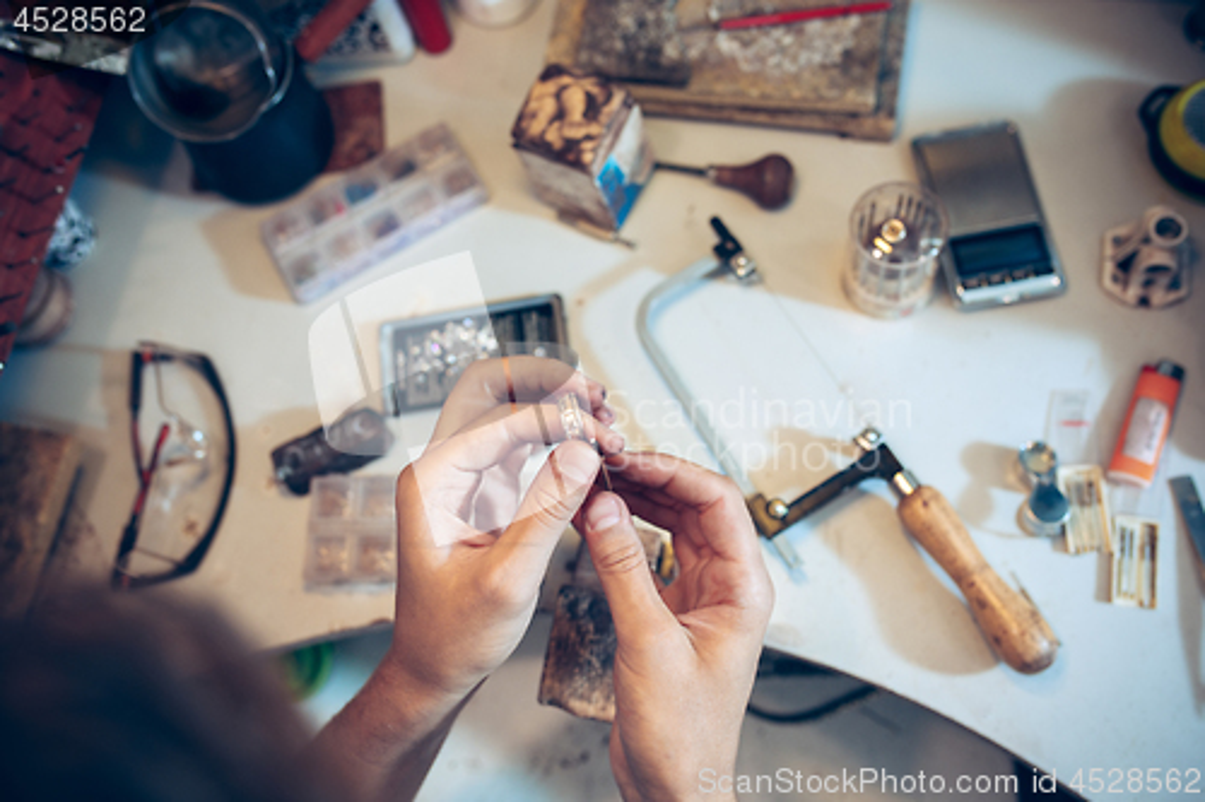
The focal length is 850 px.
The camera's distance to the eyeglasses comes out to 21.6 in.
The camera's distance to the jeweler's saw comes out to 19.0 in.
From where the picture was taken, the spot at [1100, 670] is about 17.8 in away.
The estimated depth of the spot at [10, 564] from the camera is 20.2 in.
The distance separating the eyeglasses at [174, 466] and the jeweler's saw at [873, 463] is roughly 17.2 in.
The depth at the spot at [651, 59] is 22.3 in.
